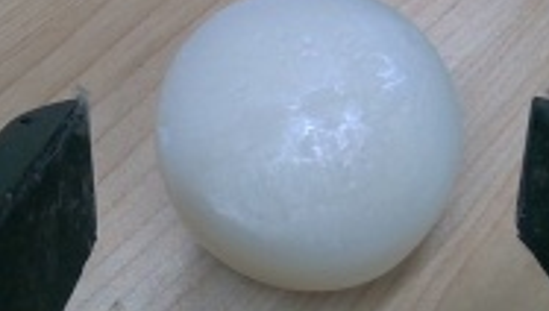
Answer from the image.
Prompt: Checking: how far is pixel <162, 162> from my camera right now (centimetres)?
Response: ~13.2 cm.

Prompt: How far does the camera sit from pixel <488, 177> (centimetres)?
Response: ~16.1 cm.

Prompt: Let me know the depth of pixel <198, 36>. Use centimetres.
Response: ~13.9 cm.

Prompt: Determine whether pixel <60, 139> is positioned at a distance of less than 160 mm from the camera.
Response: Yes.

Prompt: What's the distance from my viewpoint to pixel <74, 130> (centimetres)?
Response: ~8.7 cm.

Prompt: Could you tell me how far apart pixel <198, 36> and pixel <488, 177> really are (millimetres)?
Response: ~80 mm.

